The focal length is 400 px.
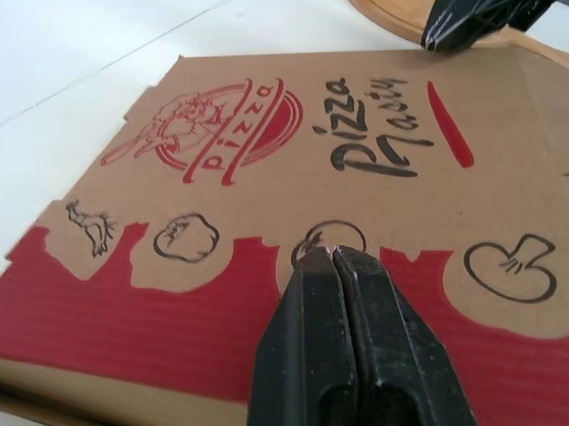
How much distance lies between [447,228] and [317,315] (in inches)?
2.56

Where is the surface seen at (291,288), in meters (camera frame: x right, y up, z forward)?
(0.001, -0.014, 0.075)

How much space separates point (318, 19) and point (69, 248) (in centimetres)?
30.5

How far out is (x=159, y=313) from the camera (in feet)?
0.356

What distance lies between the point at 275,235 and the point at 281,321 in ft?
0.179

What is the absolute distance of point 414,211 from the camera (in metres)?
0.120

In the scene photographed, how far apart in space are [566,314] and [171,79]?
202 millimetres

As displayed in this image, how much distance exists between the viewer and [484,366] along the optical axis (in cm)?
8.4

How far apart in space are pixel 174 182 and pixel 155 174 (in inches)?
0.44

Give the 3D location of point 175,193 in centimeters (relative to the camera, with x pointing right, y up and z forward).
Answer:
(-3.8, 0.7, 14.3)

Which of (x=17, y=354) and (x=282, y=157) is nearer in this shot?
(x=17, y=354)

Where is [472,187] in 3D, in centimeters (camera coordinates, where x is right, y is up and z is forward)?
(5.9, 0.8, 12.6)

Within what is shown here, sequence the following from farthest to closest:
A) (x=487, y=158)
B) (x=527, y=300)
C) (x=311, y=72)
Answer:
(x=311, y=72) → (x=487, y=158) → (x=527, y=300)

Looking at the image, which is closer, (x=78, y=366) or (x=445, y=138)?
(x=78, y=366)

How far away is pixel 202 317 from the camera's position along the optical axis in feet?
0.346

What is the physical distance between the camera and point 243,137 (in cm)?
16.3

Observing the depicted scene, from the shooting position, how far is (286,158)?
0.489ft

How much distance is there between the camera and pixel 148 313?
0.109m

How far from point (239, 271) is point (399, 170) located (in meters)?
0.064

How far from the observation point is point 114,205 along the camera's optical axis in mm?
143

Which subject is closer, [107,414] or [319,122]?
[107,414]

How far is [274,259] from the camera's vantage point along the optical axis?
11.5 centimetres

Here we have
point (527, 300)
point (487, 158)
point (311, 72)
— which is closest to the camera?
point (527, 300)
